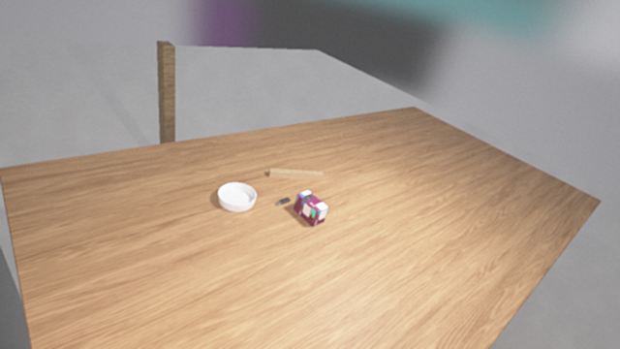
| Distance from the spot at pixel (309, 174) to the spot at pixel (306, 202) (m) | 0.197 |
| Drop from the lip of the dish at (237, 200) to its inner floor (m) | 0.021 |
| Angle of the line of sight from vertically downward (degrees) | 58 |
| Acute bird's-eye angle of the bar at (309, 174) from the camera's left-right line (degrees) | 12 |
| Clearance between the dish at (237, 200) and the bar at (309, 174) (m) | 0.109 |
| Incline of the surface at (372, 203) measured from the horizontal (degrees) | 0 |
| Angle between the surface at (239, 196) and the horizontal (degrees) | 1 |
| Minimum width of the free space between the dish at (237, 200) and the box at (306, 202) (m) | 0.106 |
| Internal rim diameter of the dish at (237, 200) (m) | 0.096 |
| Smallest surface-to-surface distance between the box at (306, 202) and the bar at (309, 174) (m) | 0.130 |
